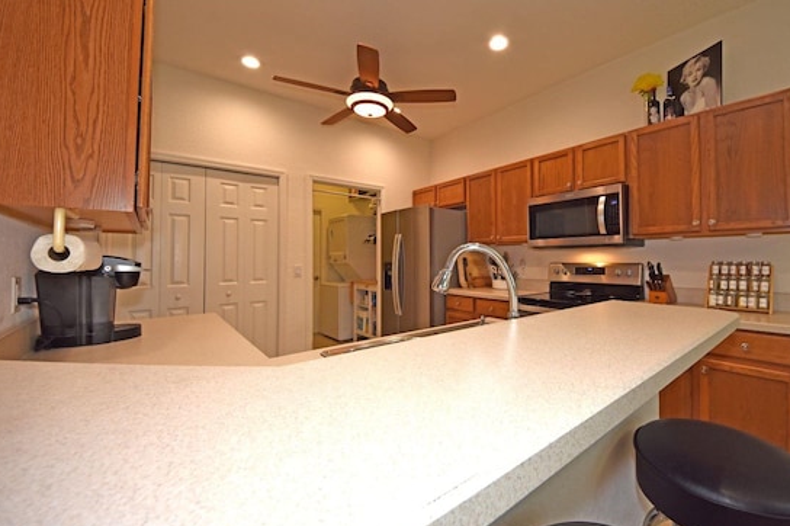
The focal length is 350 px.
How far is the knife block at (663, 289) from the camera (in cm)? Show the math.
Endpoints: (647, 294), (676, 294)
Real span: about 20.8 cm
Span in the image = 676 - 647 = 29 px
Depth = focal length * real span / span in the image = 350 * 20.8 / 29 = 251.0 cm
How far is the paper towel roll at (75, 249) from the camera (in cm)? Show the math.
Endpoints: (29, 254), (101, 251)
Real span: about 23.4 cm
Span in the image = sqrt((101 - 29)^2 + (254 - 251)^2) = 72 px
Depth = focal length * real span / span in the image = 350 * 23.4 / 72 = 113.7 cm
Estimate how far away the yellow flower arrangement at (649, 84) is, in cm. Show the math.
Endpoints: (656, 73), (643, 98)
Real span: about 20.6 cm
Span in the image = sqrt((656 - 643)^2 + (98 - 73)^2) = 28 px
Depth = focal length * real span / span in the image = 350 * 20.6 / 28 = 257.5 cm
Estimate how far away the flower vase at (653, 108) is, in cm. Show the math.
Endpoints: (651, 89), (654, 124)
Real span: about 25.5 cm
Span in the image = sqrt((654 - 651)^2 + (124 - 89)^2) = 35 px
Depth = focal length * real span / span in the image = 350 * 25.5 / 35 = 255.0 cm
